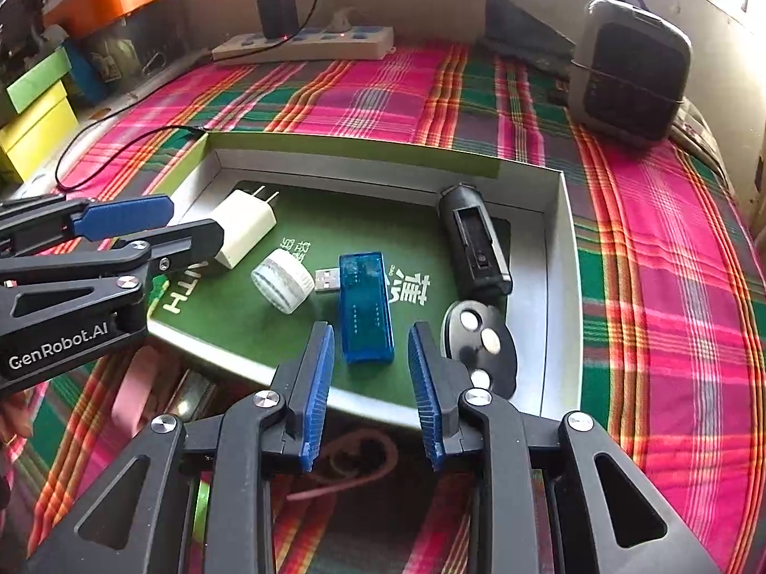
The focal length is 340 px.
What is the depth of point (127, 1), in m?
0.318
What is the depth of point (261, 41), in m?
0.401
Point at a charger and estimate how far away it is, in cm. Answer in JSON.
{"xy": [247, 218], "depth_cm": 18.3}
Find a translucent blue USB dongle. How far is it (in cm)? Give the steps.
Pixel: (368, 339)
Opposite edges: (340, 310), (388, 306)
Size in the image = √((388 − 340)² + (310 − 306)²) = 48 px
Physical size ≈ 2.1 cm
Depth = focal length × physical size ÷ size in the image = 340 × 2.1 ÷ 48 = 14.9 cm
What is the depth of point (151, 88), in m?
0.422
